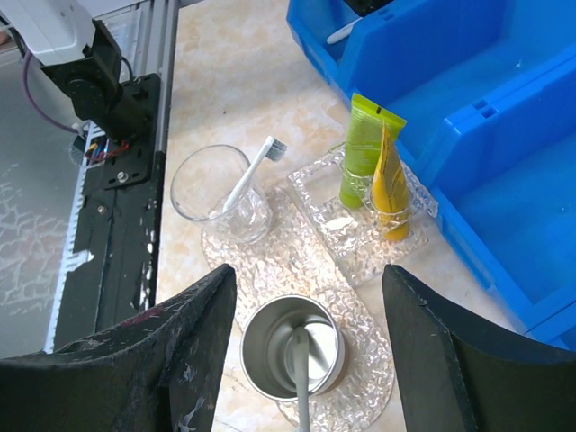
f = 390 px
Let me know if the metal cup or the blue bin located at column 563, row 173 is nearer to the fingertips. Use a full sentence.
Weighing the metal cup against the blue bin located at column 563, row 173, the one closer to the hand is the metal cup.

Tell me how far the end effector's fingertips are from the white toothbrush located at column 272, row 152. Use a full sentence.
The gap from the gripper tips to the white toothbrush located at column 272, row 152 is around 0.168 m.

